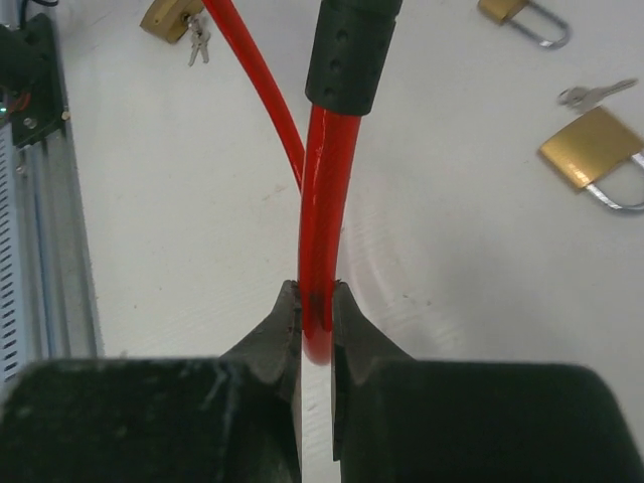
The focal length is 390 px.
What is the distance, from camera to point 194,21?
41.6cm

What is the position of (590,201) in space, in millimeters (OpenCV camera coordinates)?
(175, -28, 255)

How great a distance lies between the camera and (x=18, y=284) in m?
0.403

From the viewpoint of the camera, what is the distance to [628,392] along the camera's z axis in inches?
8.71

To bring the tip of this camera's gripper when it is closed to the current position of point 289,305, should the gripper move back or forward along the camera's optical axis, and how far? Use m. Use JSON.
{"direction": "back", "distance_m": 0.035}

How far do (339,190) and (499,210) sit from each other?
0.632 ft

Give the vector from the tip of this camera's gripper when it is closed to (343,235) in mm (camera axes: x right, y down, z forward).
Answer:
(17, -24, 153)

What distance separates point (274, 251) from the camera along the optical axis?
1.042ft

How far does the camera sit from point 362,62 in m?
0.098

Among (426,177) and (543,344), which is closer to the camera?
(543,344)

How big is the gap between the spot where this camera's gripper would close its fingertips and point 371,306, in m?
0.138

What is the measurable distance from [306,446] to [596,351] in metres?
0.193

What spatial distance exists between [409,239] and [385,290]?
0.132 feet

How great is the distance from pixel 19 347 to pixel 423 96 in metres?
0.441

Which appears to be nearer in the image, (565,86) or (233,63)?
(565,86)

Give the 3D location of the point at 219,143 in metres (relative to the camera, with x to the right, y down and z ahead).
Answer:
(-0.097, -0.095, 0.367)

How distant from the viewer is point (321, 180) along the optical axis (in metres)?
0.116

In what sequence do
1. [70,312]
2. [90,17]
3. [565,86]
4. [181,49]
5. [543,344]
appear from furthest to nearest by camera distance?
[90,17] → [181,49] → [70,312] → [565,86] → [543,344]

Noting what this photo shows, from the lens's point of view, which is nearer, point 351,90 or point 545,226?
point 351,90

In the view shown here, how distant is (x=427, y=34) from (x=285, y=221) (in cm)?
19.9

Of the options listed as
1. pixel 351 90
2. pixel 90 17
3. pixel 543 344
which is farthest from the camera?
pixel 90 17

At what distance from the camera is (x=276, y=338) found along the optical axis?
90mm

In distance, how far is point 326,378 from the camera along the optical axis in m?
0.277

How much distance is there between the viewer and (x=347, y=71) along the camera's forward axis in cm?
9.9

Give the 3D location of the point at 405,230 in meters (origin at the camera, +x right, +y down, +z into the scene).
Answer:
(0.060, -0.010, 0.288)

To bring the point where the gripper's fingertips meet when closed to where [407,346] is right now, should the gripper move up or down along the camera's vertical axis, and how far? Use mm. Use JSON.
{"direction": "down", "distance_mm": 52}
